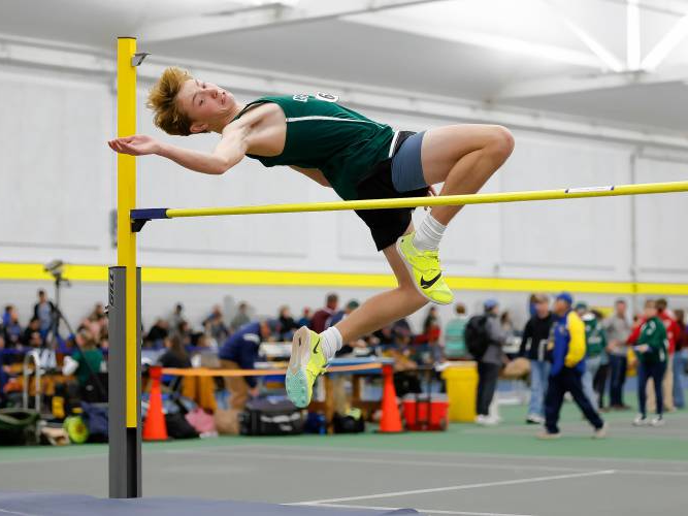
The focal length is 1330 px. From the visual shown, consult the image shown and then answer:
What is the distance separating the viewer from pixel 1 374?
70.4 ft

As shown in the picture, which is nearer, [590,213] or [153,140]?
[153,140]

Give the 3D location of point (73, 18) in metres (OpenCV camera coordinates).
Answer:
(-4.72, -4.19, 23.26)

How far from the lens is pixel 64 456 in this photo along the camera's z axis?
13750 millimetres

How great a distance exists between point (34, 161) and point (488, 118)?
38.1 feet

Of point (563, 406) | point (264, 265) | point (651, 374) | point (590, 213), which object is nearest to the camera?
point (651, 374)

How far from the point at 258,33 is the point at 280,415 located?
33.0 feet

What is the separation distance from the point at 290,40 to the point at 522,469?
1472cm

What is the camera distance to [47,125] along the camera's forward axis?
80.9 feet

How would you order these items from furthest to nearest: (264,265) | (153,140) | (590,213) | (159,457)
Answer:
(590,213)
(264,265)
(159,457)
(153,140)

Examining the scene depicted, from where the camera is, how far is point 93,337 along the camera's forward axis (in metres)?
17.3

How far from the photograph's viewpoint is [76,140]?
82.1 feet

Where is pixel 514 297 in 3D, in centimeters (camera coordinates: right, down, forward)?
(418, 98, 3274)

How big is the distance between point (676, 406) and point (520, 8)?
893 centimetres

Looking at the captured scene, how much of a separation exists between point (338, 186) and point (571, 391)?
32.4ft

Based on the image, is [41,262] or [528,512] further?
[41,262]

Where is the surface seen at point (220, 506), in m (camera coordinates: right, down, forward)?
(-0.55, 1.10, 5.92)

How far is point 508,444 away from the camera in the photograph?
15339 mm

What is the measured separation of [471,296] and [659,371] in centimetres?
1408

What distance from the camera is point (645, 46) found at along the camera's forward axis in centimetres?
2840

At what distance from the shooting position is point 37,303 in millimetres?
23781

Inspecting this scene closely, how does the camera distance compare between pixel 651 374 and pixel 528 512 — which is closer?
pixel 528 512

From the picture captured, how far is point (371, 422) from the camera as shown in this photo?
19.3 metres
